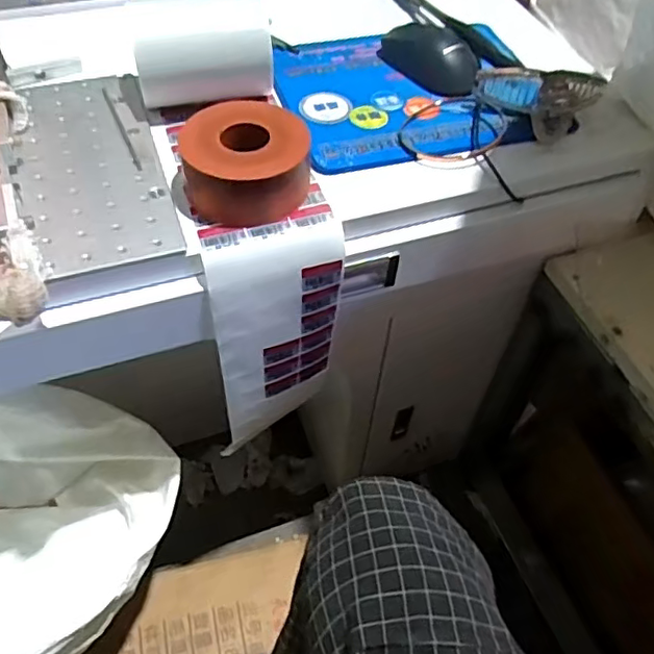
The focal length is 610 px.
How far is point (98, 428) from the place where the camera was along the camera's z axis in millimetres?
685

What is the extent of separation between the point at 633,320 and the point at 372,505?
0.33m

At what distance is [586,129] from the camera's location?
57.4cm

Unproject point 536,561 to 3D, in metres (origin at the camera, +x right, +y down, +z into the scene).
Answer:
(0.302, 0.338, 0.879)

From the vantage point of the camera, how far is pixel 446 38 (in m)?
0.59

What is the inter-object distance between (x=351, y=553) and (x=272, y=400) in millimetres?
222

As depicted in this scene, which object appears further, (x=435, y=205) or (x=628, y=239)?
(x=628, y=239)

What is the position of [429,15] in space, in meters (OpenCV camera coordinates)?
(0.112, -0.341, 0.667)

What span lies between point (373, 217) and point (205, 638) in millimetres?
609

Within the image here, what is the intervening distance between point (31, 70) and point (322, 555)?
0.51 m

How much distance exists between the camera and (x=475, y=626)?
1.219 feet

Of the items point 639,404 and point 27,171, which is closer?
point 27,171

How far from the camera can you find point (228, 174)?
43.9 centimetres

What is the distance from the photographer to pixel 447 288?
0.84 metres

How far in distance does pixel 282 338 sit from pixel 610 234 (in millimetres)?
330

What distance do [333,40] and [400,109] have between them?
0.14 meters

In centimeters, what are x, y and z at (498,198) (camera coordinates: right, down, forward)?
(14.6, -11.0, 52.0)

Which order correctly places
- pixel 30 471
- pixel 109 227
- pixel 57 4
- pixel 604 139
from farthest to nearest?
pixel 30 471, pixel 57 4, pixel 604 139, pixel 109 227

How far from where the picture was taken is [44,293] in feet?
1.31

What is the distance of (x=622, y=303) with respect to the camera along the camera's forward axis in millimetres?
588

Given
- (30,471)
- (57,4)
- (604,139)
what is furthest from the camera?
(30,471)

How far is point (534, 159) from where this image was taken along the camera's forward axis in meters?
0.54
